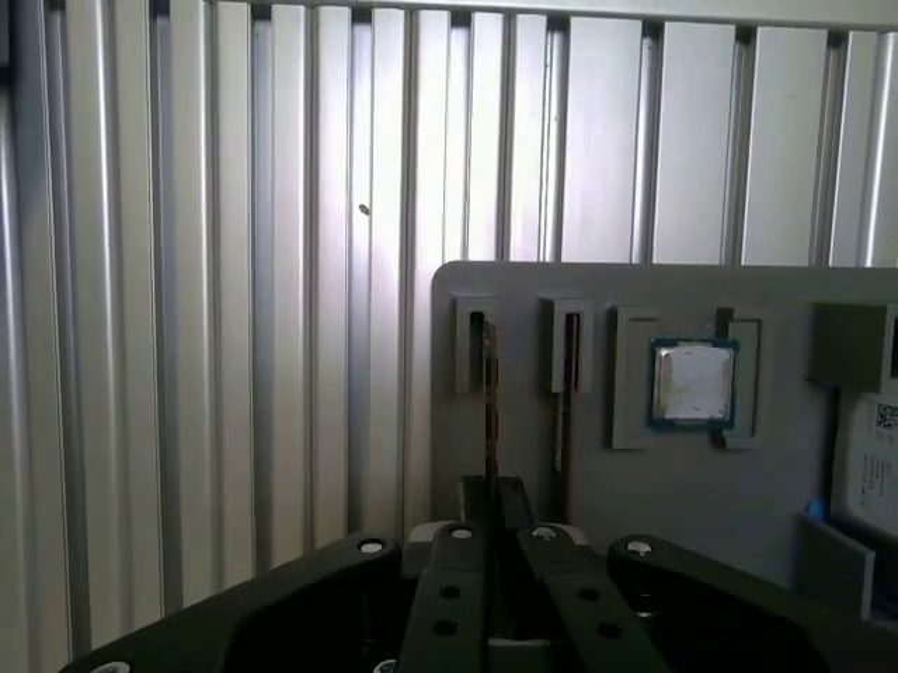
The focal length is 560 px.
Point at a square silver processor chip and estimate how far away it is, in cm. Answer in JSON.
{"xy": [693, 372], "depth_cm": 21.8}
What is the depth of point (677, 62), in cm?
22.6
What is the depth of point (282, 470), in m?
0.236
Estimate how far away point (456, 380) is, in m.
0.219
